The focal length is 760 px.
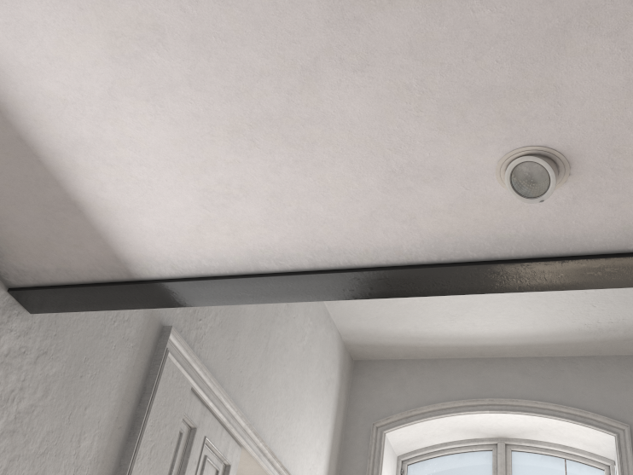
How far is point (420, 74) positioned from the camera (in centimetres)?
169

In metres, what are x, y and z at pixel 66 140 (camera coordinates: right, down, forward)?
(-0.68, -0.26, 2.05)

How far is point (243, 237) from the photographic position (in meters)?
2.28

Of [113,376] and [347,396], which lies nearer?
[113,376]

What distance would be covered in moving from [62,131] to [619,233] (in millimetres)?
1511

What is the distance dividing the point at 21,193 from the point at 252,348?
265 cm

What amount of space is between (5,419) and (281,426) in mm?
2644

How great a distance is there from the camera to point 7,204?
232 cm

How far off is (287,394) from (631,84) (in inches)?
157

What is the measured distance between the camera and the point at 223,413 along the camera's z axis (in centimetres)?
428

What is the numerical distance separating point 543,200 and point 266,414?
338 centimetres

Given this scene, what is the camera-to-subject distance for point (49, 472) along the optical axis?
2.88m

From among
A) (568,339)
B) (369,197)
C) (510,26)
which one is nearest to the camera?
(510,26)

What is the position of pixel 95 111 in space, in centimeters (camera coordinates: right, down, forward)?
(-57, -32, 194)

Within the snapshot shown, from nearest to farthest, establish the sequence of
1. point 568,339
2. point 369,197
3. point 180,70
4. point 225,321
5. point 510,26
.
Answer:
point 510,26 → point 180,70 → point 369,197 → point 225,321 → point 568,339

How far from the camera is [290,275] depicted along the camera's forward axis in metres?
2.37

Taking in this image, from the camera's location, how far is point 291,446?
17.2 ft

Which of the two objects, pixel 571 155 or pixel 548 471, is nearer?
pixel 571 155

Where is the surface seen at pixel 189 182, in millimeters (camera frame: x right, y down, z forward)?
(-353, -152, 2111)

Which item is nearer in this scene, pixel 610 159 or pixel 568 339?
pixel 610 159

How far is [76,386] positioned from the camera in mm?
3065

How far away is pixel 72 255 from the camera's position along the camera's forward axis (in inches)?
98.2

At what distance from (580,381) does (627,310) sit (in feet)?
2.56
